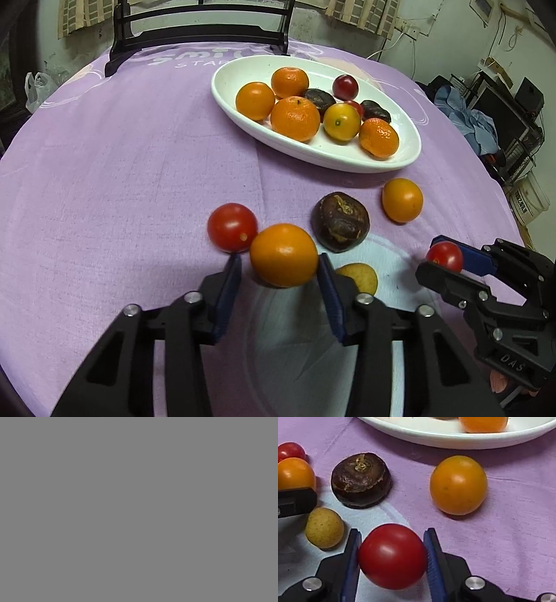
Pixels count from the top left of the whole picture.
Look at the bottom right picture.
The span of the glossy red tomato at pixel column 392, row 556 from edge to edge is 3 cm.
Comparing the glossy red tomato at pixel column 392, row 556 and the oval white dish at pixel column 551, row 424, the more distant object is the oval white dish.
